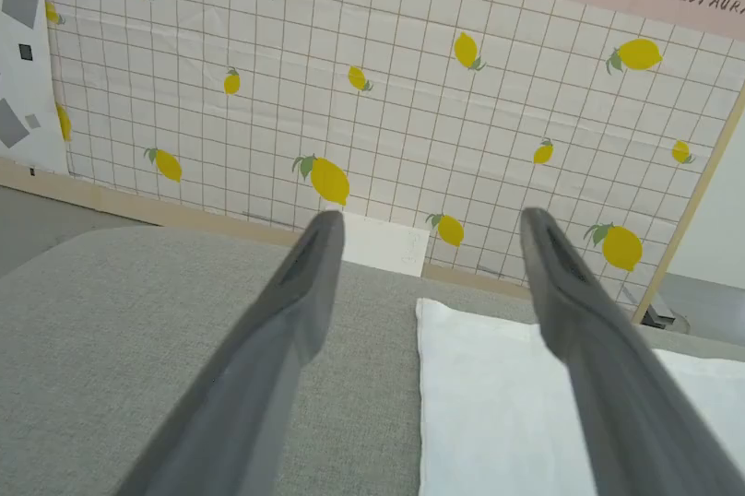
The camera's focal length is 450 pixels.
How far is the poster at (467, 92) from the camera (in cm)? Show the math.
Real size ~ 130.7 cm
Edge pixels: (57, 92), (738, 92)
Apparent size = 738 - 57 = 681 px
Depth = focal length * real size / apparent size = 450 * 130.7 / 681 = 86.4 cm
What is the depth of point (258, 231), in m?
0.994
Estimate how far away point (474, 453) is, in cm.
24.7
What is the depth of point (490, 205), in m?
0.904
